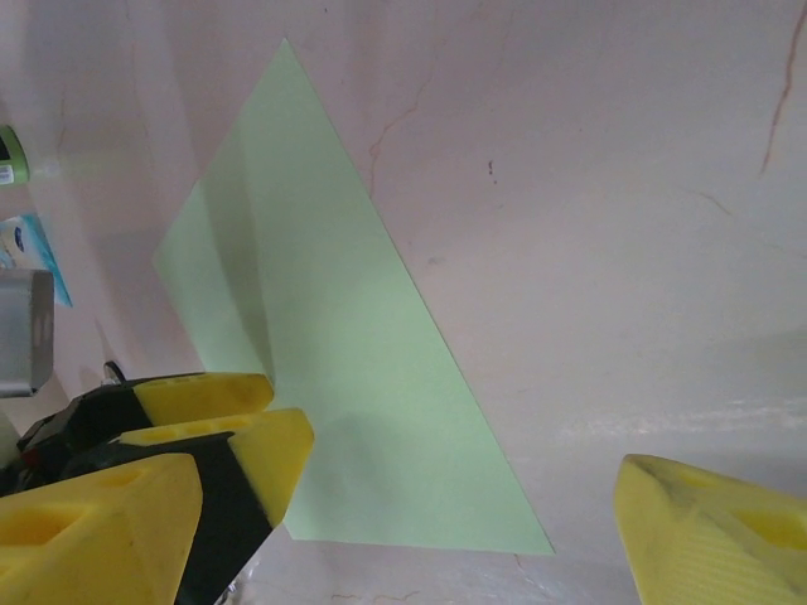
Is the gripper to the left of the paper @ column 353, row 340 in the image? Return a boolean.
Answer: false
From the tips of the fingers, how far forward along the approach axis is the paper @ column 353, row 340 (meters)?
Answer: 0.10
